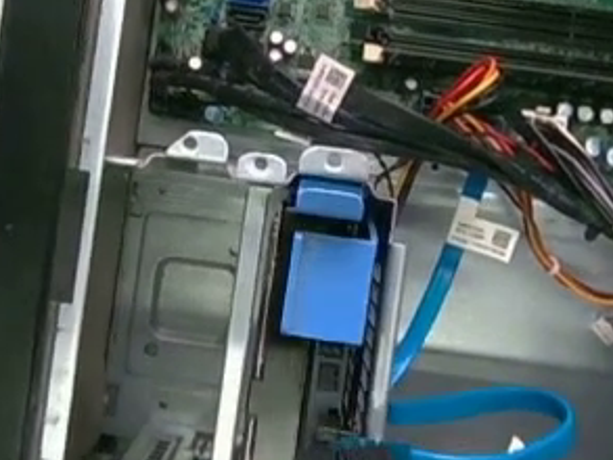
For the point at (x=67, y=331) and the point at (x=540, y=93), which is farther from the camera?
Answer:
The point at (x=540, y=93) is deeper.
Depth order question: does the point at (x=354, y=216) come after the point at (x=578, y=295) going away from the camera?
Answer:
No
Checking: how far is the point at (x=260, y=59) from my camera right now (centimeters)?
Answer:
Depth: 28.7 centimetres.
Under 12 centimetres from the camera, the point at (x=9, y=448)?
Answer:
No
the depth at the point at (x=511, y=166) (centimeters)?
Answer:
About 28.7 centimetres.
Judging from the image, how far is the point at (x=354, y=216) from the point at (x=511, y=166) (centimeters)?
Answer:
The distance is about 10.0 centimetres.
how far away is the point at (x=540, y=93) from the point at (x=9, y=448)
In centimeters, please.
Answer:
I'd say 24.5 centimetres.
